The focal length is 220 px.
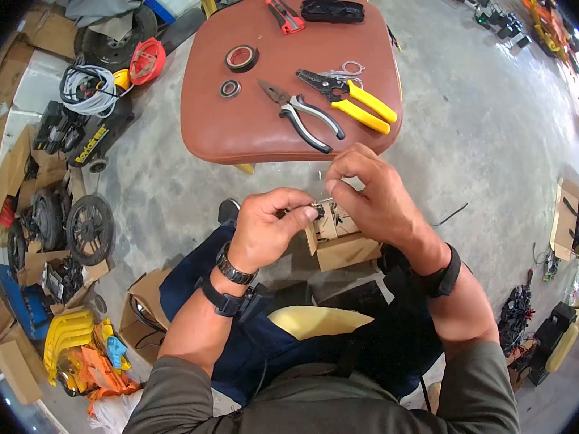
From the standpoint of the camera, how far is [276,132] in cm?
31.5

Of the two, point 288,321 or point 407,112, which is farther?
point 407,112

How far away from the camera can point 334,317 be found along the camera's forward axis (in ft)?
1.735

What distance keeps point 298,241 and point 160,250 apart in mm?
639

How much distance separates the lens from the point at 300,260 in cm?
83.1

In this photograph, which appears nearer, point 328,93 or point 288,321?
point 328,93

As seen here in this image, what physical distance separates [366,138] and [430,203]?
58.2cm

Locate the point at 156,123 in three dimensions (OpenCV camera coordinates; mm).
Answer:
(-628, -443, 843)

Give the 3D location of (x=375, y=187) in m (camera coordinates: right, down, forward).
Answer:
(0.088, -0.031, 0.214)

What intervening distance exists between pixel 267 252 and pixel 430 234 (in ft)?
0.633

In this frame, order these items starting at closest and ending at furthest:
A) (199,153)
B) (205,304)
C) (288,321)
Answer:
(205,304)
(199,153)
(288,321)

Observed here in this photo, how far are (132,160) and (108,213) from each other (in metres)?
0.318

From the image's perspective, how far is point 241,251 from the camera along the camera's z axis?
0.263 m

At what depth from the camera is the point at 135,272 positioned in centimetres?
95.6

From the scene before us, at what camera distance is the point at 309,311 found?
562 millimetres

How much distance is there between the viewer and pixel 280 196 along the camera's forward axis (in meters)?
0.257

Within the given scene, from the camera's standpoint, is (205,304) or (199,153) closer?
(205,304)

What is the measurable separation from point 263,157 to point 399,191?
20.9 centimetres

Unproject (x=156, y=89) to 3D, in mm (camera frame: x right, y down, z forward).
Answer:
(-661, -634, 823)

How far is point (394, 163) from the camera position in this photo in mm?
708

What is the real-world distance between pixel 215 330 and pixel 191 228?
25.79 inches

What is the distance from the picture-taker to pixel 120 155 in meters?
0.884

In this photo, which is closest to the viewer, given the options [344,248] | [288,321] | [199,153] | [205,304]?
[205,304]
